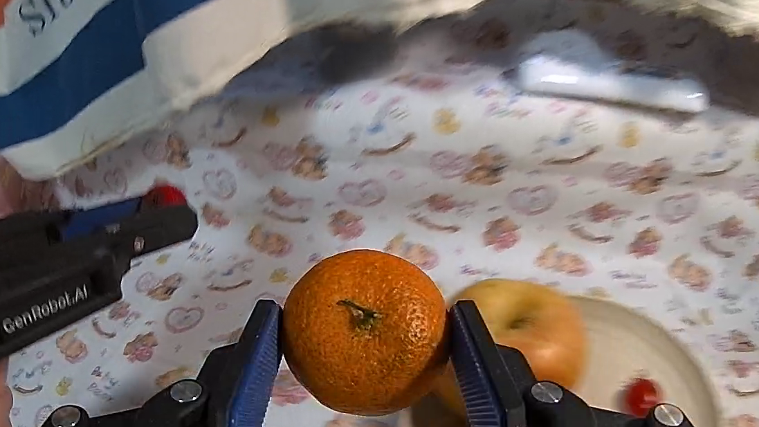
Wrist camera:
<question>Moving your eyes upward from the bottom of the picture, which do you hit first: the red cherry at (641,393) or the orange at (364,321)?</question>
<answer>the red cherry</answer>
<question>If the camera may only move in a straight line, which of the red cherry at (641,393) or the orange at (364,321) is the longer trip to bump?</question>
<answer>the red cherry</answer>
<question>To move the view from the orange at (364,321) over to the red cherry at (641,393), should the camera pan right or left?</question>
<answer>right</answer>
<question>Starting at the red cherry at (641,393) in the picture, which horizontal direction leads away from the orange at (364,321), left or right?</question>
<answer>right</answer>
